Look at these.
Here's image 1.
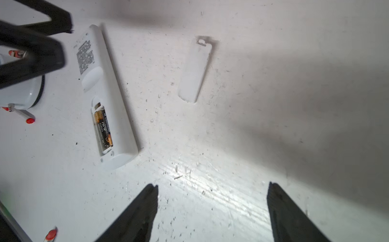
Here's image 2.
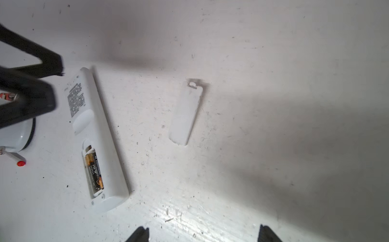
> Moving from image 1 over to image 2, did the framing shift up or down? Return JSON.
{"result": "up"}
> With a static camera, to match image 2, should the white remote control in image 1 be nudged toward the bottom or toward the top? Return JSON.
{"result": "toward the bottom"}
